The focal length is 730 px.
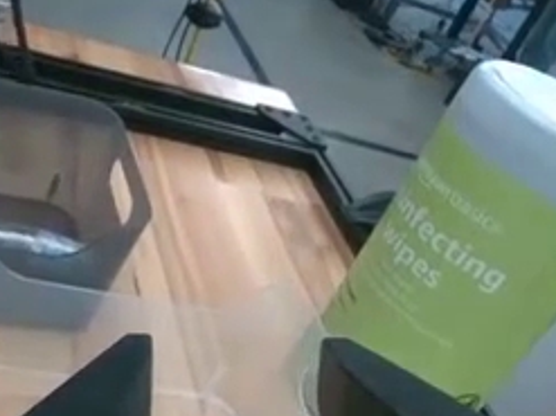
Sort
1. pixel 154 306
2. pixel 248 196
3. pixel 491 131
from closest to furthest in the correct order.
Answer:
pixel 491 131
pixel 154 306
pixel 248 196

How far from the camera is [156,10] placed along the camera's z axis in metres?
3.464

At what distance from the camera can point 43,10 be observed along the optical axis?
2930 mm

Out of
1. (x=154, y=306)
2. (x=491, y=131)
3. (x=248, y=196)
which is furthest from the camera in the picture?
(x=248, y=196)

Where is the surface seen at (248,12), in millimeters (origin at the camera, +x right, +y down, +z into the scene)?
(-184, -1118, 4251)

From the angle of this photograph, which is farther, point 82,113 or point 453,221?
point 82,113

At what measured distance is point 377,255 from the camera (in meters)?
0.402

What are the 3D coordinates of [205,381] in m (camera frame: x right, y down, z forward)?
(-0.043, 0.101, 0.418)

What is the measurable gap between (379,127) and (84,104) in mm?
3135

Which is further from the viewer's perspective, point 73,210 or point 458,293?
point 73,210

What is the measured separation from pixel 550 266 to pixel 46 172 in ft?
1.026

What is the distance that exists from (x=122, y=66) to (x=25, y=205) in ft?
0.955

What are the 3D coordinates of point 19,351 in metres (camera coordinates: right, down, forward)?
(-0.136, 0.076, 0.368)

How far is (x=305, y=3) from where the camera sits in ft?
16.228

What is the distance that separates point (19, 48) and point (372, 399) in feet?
2.019

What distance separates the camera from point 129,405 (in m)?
0.079

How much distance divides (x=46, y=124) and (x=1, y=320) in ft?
0.497

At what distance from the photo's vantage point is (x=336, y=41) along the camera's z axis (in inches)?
177.00

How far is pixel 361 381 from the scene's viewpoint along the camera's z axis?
0.089 m

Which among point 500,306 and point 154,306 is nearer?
point 500,306

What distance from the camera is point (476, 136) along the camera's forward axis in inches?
13.83

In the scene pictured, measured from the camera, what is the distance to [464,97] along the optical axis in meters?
0.368

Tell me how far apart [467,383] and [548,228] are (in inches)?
3.88
